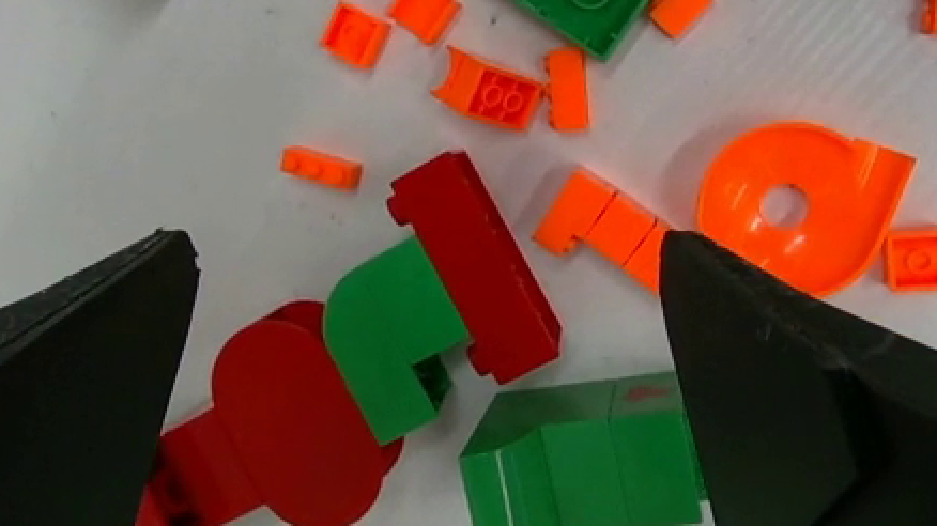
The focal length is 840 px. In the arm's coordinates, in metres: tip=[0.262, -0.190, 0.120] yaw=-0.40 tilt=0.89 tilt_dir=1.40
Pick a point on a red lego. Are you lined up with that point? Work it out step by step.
Red lego: at (443, 199)
Spot straight below the gripper: (534, 198)
Error right in the picture ~ -0.018 m
Error up in the picture ~ 0.002 m
Picture right, in the arm's axes = (cos(yaw), sin(yaw)) = (cos(-0.40), sin(-0.40)) = (0.921, -0.389)
Picture up, in the arm's axes = (-sin(yaw), cos(yaw)) = (0.389, 0.921)
Move = error right * picture right + error up * picture up = -0.018 * (0.921, -0.389) + 0.002 * (0.389, 0.921) = (-0.016, 0.009) m
Target = tip + move = (0.262, -0.190) + (-0.016, 0.009) = (0.246, -0.181) m
Distance to move = sqrt((-0.016)**2 + 0.009**2) = 0.018 m
Lined up (within 0.02 m)? 0.018 < 0.02, so yes
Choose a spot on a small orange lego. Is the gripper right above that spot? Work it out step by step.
Small orange lego: at (920, 253)
Spot straight below the gripper: (534, 198)
Error right in the picture ~ 0.105 m
Error up in the picture ~ -0.013 m
Picture right, in the arm's axes = (cos(yaw), sin(yaw)) = (cos(-0.40), sin(-0.40)) = (0.921, -0.389)
Picture up, in the arm's axes = (-sin(yaw), cos(yaw)) = (0.389, 0.921)
Move = error right * picture right + error up * picture up = 0.105 * (0.921, -0.389) + (-0.013) * (0.389, 0.921) = (0.092, -0.053) m
Target = tip + move = (0.262, -0.190) + (0.092, -0.053) = (0.354, -0.243) m
Distance to move = sqrt(0.092**2 + (-0.053)**2) = 0.106 m
Lined up (within 0.02 m)? 0.106 >= 0.02, so no
